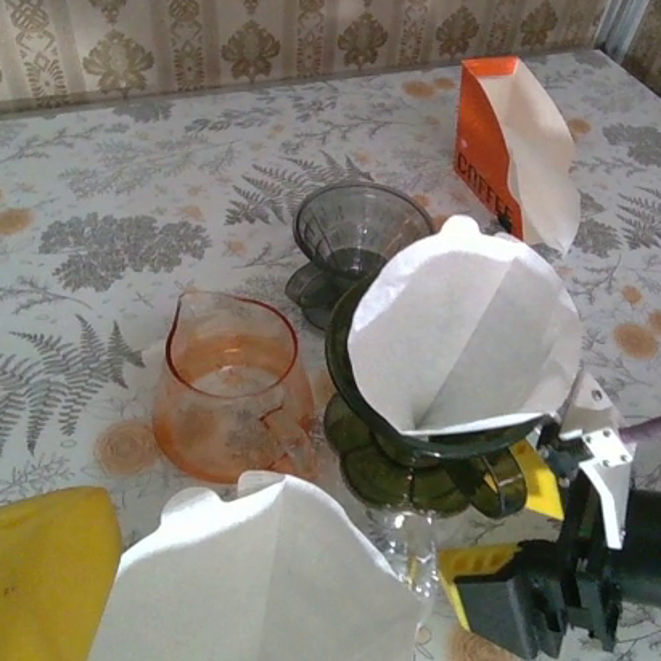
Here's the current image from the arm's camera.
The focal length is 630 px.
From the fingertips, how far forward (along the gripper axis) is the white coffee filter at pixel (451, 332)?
around 191 millimeters
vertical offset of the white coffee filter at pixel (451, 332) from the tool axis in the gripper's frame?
81 millimeters down
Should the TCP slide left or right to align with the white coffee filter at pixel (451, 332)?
right
